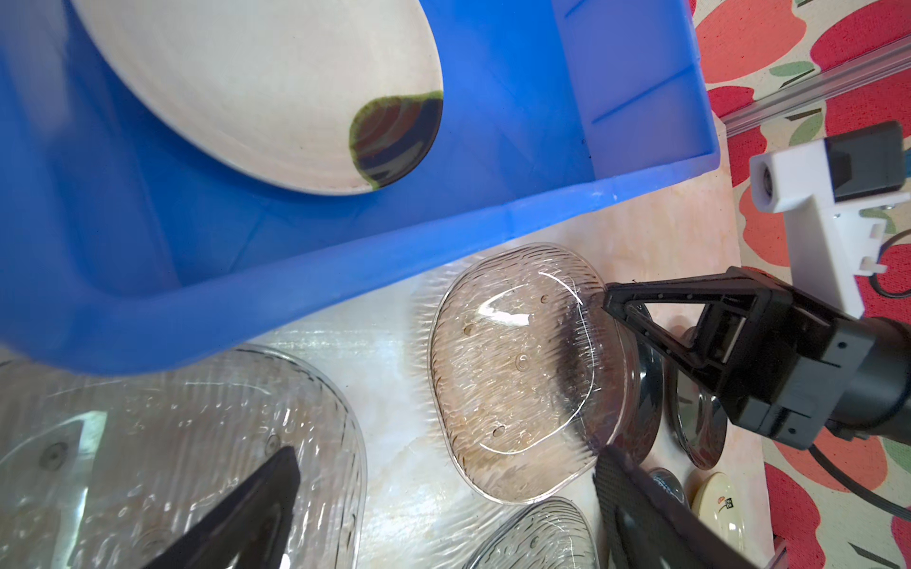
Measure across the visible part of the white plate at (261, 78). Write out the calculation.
True span: about 13.6 cm
Edge pixels: (138, 97), (441, 97)
Apparent span = 441 - 138 = 303 px
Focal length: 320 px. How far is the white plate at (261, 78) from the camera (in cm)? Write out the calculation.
Distance = focal length * true span / apparent span = 320 * 13.6 / 303 = 14.4 cm
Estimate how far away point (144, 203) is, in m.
0.122
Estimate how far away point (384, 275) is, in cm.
7.9
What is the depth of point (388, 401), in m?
0.176
